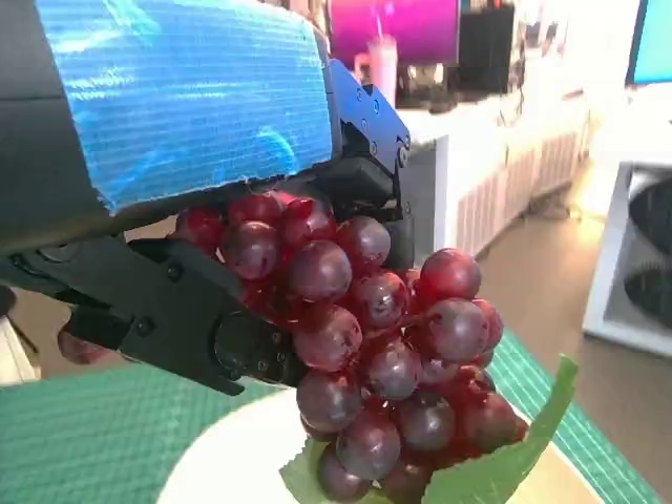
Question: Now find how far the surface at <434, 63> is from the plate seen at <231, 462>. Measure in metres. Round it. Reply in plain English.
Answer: Straight line: 1.7 meters.

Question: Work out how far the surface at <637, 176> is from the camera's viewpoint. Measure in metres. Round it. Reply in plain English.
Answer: Estimated at 1.0 meters.

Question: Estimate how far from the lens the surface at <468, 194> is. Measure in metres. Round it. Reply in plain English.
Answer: Looks like 1.8 meters.

